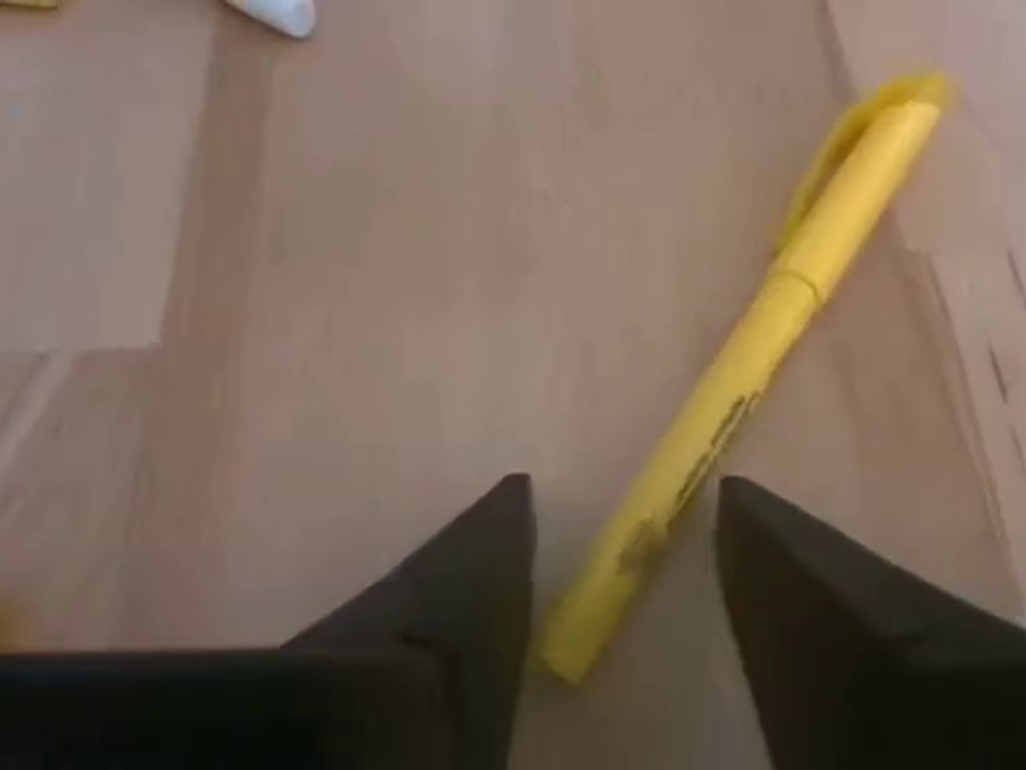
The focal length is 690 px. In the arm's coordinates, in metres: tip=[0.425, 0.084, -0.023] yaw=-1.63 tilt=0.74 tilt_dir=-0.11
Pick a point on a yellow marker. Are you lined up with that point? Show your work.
Yellow marker: pixel (764, 353)
Going straight down, the gripper lands at: (630, 506)
Error right in the image ≈ 0.018 m
Error up in the image ≈ 0.019 m
Image right, in the arm's axes = (cos(yaw), sin(yaw)) = (cos(-1.63), sin(-1.63)) = (-0.059, -0.998)
Image up, in the arm's axes = (-sin(yaw), cos(yaw)) = (0.998, -0.059)
Move = error right * image right + error up * image up = 0.018 * (-0.059, -0.998) + 0.019 * (0.998, -0.059) = (0.018, -0.019) m
Goal = tip + move = (0.425, 0.084) + (0.018, -0.019) = (0.443, 0.065) m
Length of the move = sqrt(0.018^2 + (-0.019)^2) = 0.026 m
Lined up (within 0.02 m)? 0.026 >= 0.02, so no
